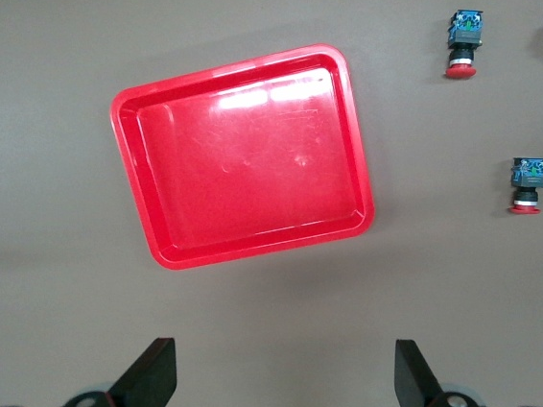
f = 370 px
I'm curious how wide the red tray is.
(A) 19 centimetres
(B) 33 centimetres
B
